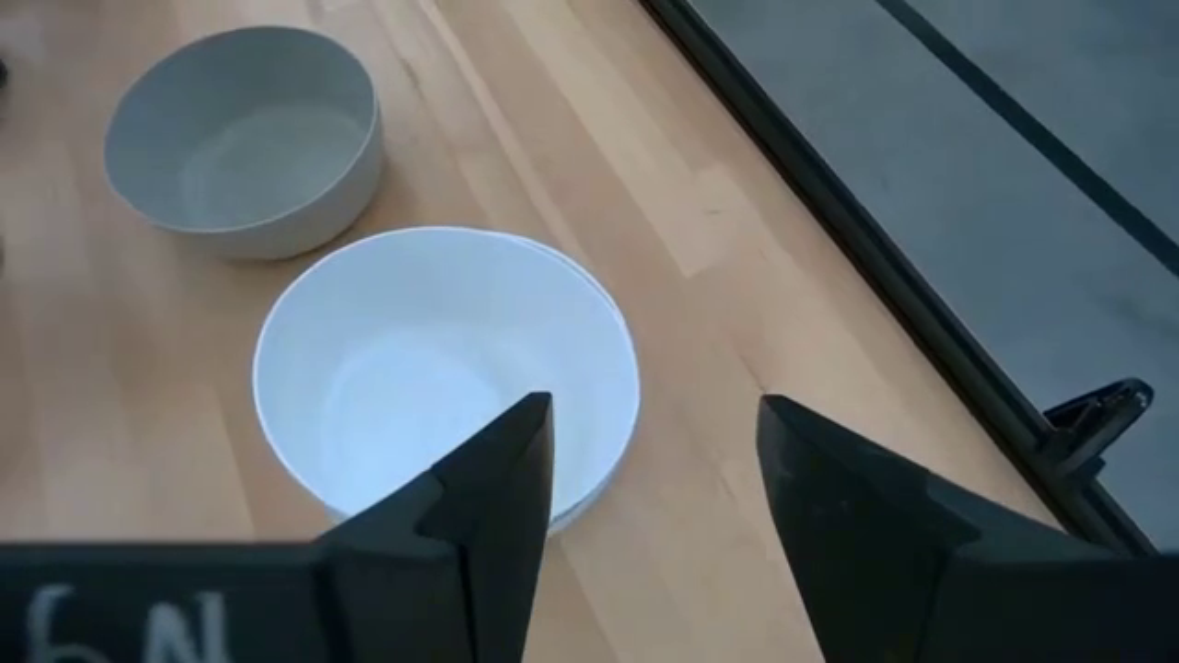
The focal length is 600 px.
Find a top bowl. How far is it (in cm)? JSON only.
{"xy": [244, 135], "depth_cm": 40.7}
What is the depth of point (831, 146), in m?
1.51
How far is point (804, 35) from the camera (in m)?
1.66
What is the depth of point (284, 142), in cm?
40.8
